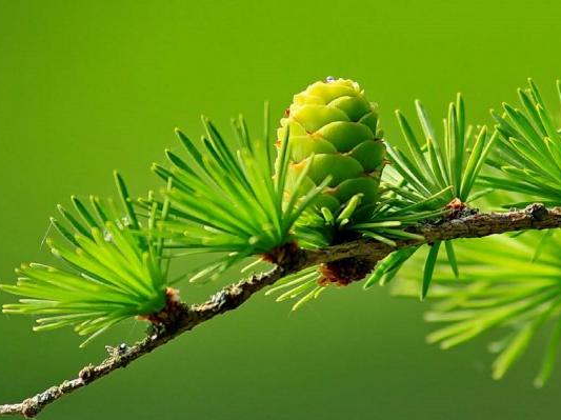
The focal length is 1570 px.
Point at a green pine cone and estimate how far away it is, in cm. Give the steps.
Pixel: (336, 144)
Edges: (317, 81), (357, 218)
Apparent span = sqrt((357 - 317)**2 + (218 - 81)**2) = 143 px
Actual span ~ 2.8 cm
Distance = focal length * actual span / apparent span = 1570 * 2.8 / 143 = 30.7 cm
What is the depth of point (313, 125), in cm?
31.0
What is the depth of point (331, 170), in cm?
30.7
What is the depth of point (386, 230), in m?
0.30
